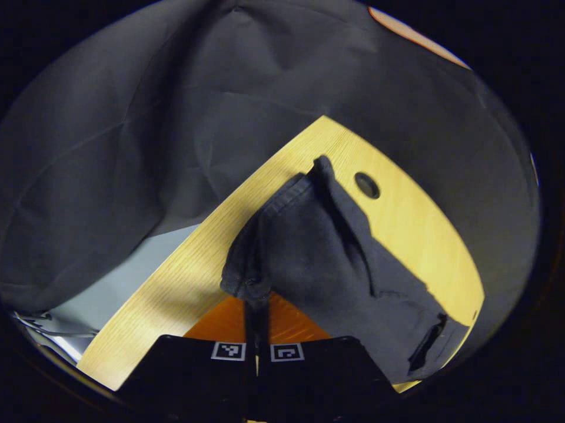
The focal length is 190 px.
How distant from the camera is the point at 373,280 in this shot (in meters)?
0.188

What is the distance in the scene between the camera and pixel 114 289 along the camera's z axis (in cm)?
52.4

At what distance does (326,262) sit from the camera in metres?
0.183

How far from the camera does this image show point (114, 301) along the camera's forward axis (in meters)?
0.508

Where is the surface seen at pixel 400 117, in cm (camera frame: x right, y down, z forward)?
(24.1, -20.8, 27.2)

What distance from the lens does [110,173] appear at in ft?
0.708

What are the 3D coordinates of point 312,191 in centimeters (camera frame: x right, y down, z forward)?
(3.8, -2.9, 23.4)

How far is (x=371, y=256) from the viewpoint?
0.198 metres

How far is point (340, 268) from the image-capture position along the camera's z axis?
183 mm

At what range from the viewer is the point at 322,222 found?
20.9 centimetres

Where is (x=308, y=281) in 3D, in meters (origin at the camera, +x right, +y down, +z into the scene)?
(0.027, 0.076, 0.170)

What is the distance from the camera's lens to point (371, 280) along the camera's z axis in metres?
0.189
